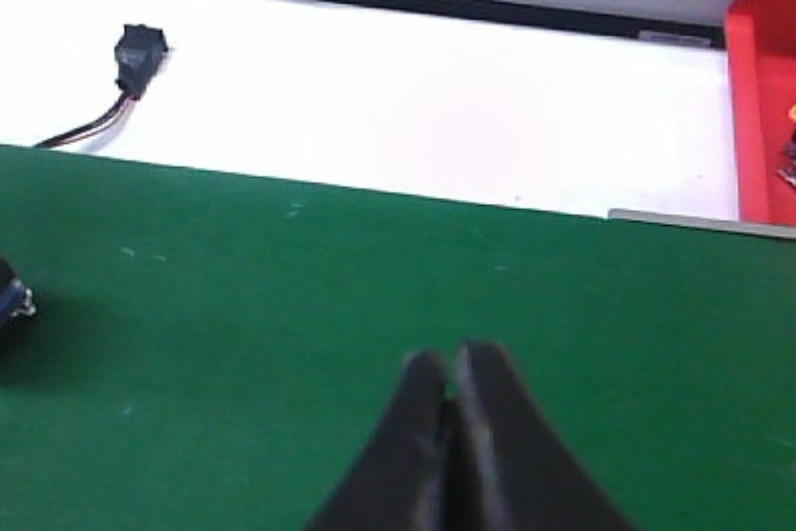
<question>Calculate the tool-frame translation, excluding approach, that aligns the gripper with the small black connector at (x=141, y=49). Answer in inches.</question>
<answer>Left 6.2 inches, down 2.0 inches</answer>
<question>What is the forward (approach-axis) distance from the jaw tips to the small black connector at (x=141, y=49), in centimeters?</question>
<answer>37.9 centimeters</answer>
